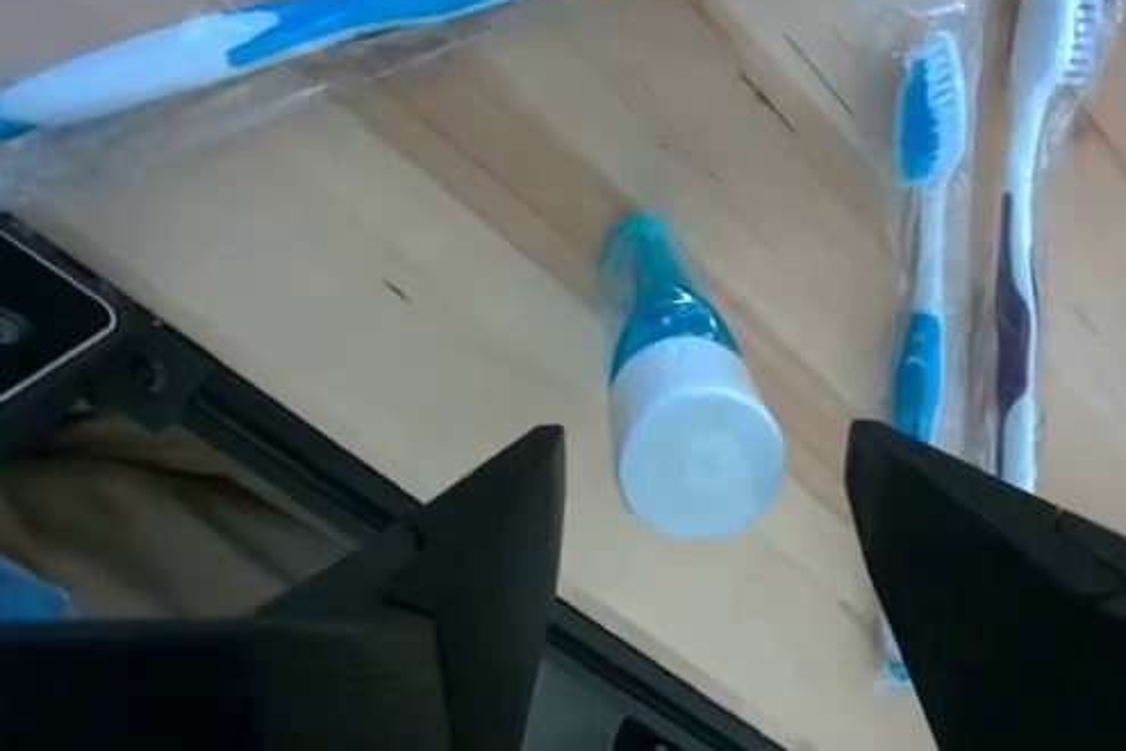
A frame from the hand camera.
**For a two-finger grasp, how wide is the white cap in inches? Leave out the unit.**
0.9

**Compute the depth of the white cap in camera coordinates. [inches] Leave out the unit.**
3.8

